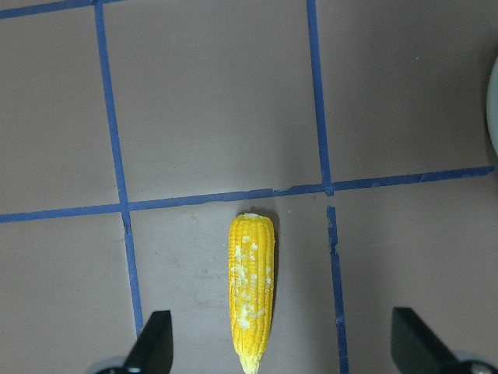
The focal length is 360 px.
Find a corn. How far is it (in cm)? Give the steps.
Pixel: (251, 237)
Edges: (229, 293), (272, 294)
Span in the image = √((272 - 229)² + (294 - 293)²) = 43 px
Actual span ≈ 4.7 cm
Distance = focal length × actual span / span in the image = 360 × 4.7 / 43 = 39.3 cm
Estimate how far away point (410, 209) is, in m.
0.407
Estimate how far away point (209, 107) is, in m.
0.412
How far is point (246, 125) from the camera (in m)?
0.411
